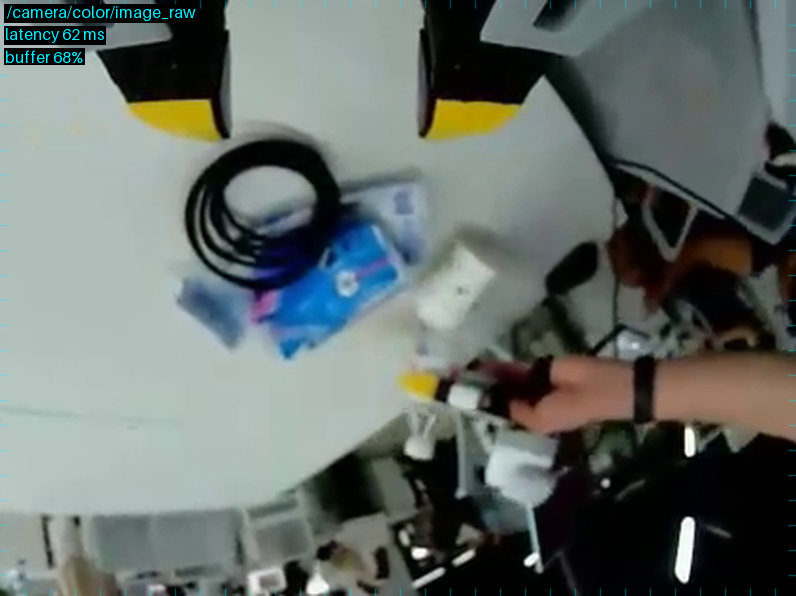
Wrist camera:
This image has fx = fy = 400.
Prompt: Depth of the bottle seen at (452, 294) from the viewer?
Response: 36 cm

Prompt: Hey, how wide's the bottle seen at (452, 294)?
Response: 5 cm

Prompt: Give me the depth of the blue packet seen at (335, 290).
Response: 34 cm

